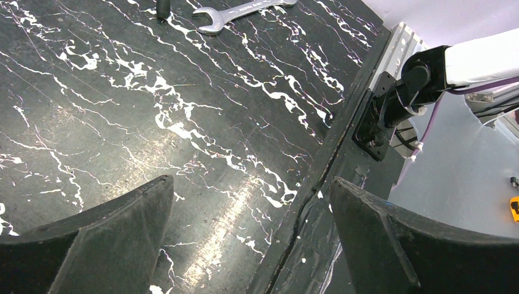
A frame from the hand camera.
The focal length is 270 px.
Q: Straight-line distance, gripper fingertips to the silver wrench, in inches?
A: 13.9 inches
